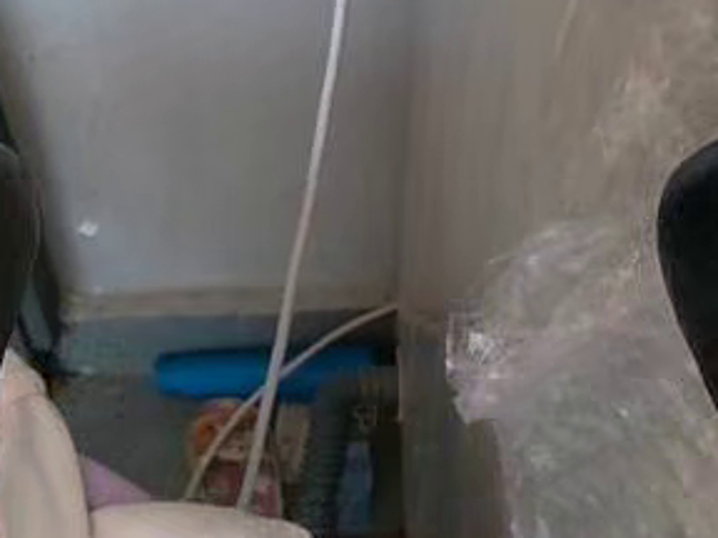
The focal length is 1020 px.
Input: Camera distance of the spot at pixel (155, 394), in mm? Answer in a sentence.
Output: Along the camera's viewing axis, the spot at pixel (155, 394) is 1054 millimetres out.
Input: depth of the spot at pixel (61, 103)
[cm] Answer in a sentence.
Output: The estimated depth of the spot at pixel (61, 103) from the camera is 84 centimetres.
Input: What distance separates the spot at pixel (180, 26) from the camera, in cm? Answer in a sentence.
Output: The distance between the lens and the spot at pixel (180, 26) is 79 centimetres.
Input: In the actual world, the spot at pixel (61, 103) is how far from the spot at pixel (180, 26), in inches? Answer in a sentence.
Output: The 3D distance between the spot at pixel (61, 103) and the spot at pixel (180, 26) comes to 5 inches.
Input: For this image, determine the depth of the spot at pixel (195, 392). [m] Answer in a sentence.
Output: The spot at pixel (195, 392) lies at roughly 1.00 metres from the camera.
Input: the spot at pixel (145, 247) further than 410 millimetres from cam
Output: Yes.
